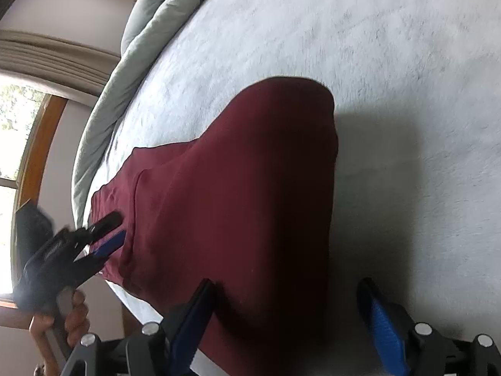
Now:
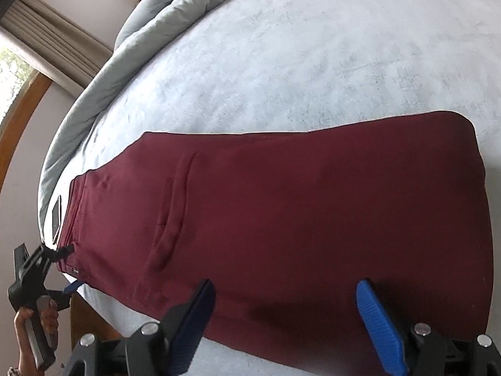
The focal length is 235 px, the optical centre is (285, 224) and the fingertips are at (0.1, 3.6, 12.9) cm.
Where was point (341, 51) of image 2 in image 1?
[334, 10]
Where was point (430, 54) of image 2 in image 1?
out of view
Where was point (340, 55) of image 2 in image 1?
[333, 14]
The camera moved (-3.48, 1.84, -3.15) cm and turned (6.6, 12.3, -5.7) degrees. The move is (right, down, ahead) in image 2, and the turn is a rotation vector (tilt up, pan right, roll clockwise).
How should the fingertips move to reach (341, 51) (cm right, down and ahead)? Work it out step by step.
Same point in image 1: (334, 10)
Lens distortion: too large to triangulate
Depth ≈ 21.2 cm
Right of the camera ≈ 6.5 cm
Down from the camera ≈ -20.1 cm
Offset = (right, down, depth) − fingertips = (6.5, -20.1, 21.2) − (0.1, 3.6, 12.9) = (6.4, -23.7, 8.3) cm
Would the fingertips close on that exact spot? no
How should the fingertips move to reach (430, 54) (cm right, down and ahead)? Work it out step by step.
Same point in image 1: out of view, so can't triangulate
Depth ≈ 15.9 cm
Right of the camera ≈ 15.1 cm
Down from the camera ≈ -17.7 cm
Offset = (right, down, depth) − fingertips = (15.1, -17.7, 15.9) − (0.1, 3.6, 12.9) = (15.0, -21.3, 3.0) cm
Would the fingertips close on that exact spot? no
